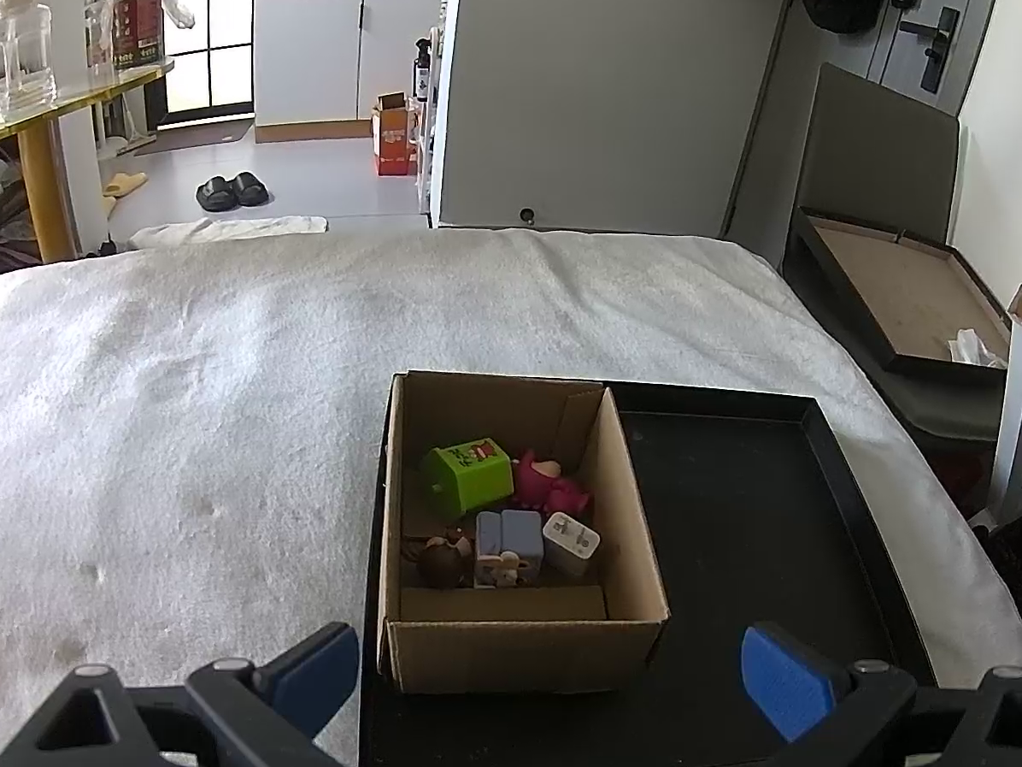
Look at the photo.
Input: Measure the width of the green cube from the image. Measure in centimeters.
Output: 5.8 cm
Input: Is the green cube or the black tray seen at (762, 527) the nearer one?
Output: the green cube
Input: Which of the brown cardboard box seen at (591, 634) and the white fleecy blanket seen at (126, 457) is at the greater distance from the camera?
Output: the white fleecy blanket
